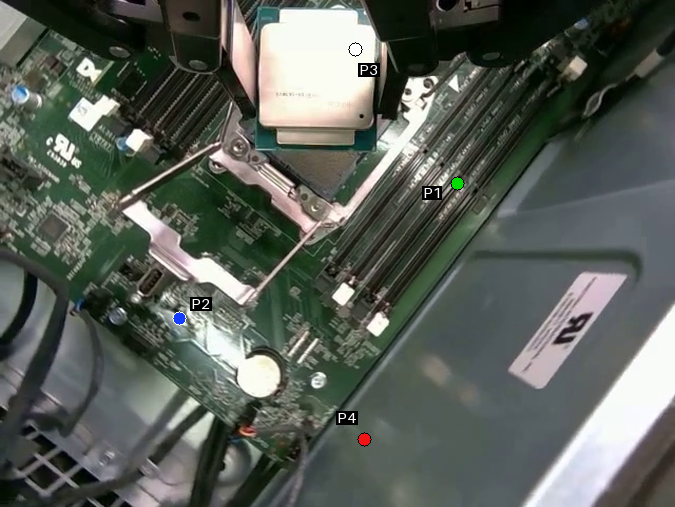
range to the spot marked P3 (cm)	15
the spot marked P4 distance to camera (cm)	15
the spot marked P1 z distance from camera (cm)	20
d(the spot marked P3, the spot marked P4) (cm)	14
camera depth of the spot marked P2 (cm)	20
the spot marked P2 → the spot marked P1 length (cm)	15
